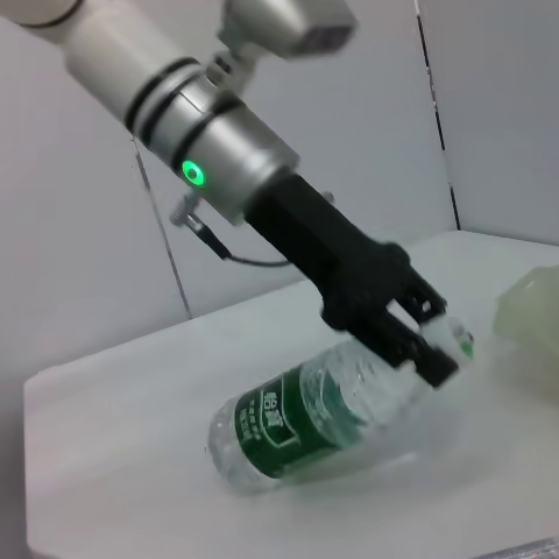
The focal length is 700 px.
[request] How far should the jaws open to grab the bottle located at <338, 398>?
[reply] Around 5.5 centimetres across.
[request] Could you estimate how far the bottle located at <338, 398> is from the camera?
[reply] I'd estimate 39.7 centimetres.
